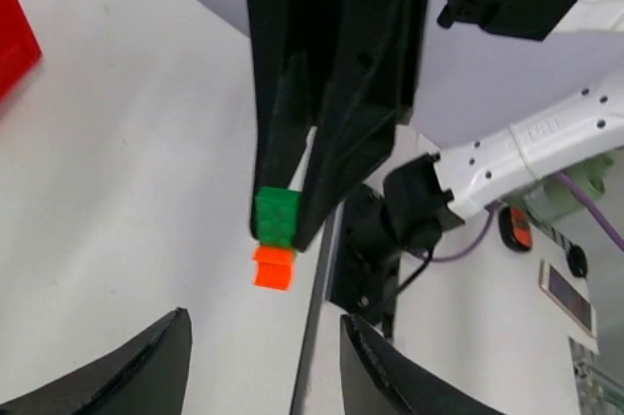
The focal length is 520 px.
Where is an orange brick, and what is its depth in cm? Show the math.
Pixel: (274, 267)
Edges: (255, 268), (294, 268)
Span in pixels = 294 - 255 = 39 px
Actual span ≈ 1.7 cm
Depth = focal length · actual span / span in pixels = 520 · 1.7 / 39 = 22.7 cm
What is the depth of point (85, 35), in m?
0.55
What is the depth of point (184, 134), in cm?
56.8
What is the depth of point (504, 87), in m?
0.76
